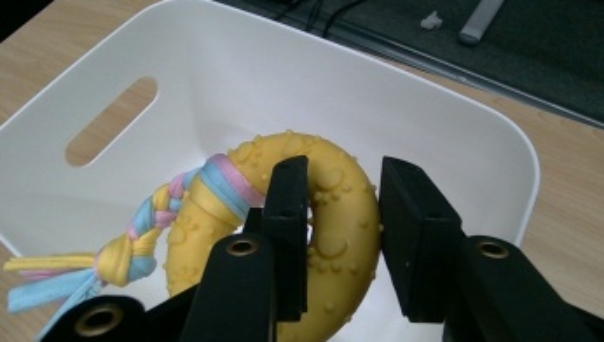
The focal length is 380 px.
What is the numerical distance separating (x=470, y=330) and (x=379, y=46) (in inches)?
50.68

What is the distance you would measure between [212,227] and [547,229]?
0.293m

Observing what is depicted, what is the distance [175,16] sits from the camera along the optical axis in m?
0.263

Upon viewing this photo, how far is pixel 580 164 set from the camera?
0.321m

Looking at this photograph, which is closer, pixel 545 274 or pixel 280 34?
pixel 280 34

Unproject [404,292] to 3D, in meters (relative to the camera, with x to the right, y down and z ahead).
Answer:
(0.023, 0.027, 0.084)

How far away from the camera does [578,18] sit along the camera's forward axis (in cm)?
123.2

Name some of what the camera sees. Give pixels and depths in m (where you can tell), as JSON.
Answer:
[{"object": "white bin", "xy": [233, 79], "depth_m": 0.308}, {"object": "knobbly yellow ring toy", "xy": [339, 229]}]

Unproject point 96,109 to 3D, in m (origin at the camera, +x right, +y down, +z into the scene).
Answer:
(-0.137, -0.041, 0.257)

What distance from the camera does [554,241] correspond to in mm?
292

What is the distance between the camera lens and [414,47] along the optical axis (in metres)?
1.242

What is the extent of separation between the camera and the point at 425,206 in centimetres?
7.9

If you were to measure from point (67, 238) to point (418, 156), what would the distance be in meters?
0.246

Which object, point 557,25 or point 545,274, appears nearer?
point 545,274

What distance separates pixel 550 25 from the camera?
1.230 m

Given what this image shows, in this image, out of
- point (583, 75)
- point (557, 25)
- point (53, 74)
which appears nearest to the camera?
point (53, 74)

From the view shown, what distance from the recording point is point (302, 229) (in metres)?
0.078

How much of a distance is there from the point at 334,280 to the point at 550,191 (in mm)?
298
